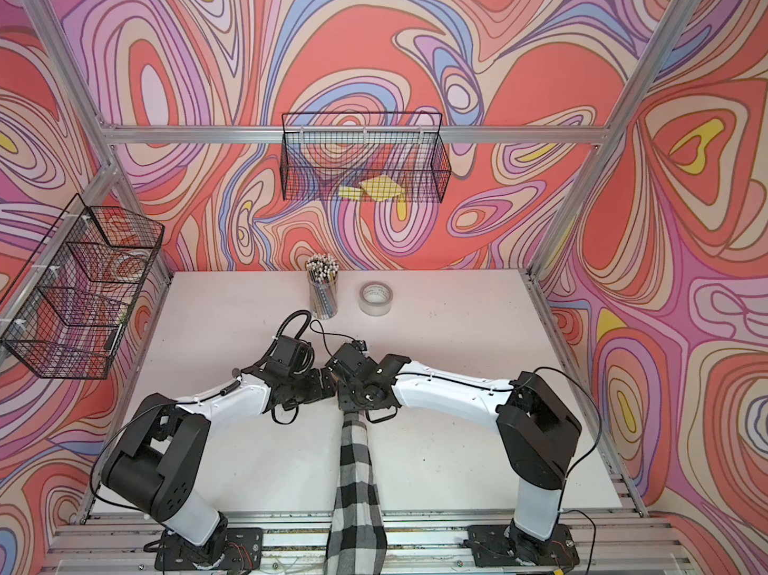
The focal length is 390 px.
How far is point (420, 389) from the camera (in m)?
0.593
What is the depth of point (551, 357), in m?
1.042
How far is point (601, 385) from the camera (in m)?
0.976
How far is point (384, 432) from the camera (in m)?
0.905
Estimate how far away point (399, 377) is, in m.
0.616
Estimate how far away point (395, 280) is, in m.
1.233
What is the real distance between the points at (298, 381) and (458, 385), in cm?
35.0
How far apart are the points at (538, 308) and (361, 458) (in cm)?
73.6
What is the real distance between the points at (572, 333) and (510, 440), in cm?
77.5
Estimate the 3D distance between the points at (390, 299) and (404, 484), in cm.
49.4
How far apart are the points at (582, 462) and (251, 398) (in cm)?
47.6
